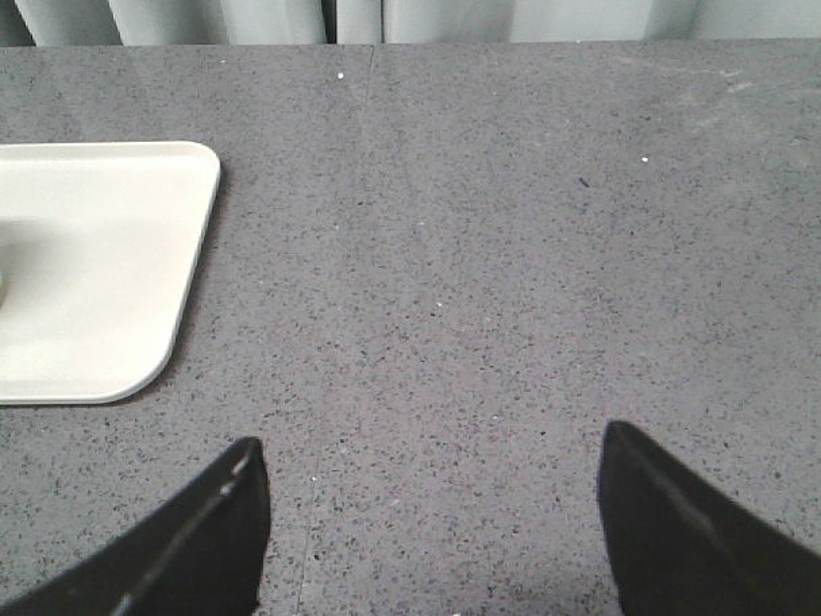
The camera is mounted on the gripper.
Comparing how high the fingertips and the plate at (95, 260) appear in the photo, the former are lower.
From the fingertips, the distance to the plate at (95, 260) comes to 16 inches.
